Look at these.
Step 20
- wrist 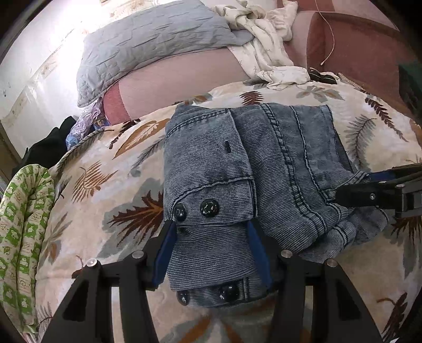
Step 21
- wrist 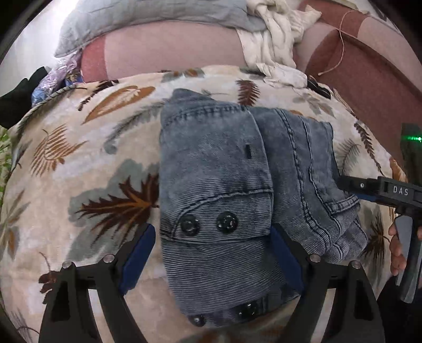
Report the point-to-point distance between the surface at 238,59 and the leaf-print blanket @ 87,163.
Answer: approx. 501 mm
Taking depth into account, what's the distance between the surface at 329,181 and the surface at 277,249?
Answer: approx. 119 mm
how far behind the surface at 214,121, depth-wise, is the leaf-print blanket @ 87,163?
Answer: approx. 49 mm
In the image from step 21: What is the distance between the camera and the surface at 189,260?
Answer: approx. 98 mm
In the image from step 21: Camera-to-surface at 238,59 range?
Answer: approx. 401 mm
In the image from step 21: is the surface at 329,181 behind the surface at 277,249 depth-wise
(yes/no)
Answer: yes
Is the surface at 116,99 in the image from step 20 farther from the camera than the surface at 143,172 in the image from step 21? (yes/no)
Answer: yes
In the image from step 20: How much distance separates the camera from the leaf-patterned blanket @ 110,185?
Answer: approx. 269 mm
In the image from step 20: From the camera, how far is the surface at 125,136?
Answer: approx. 418 mm
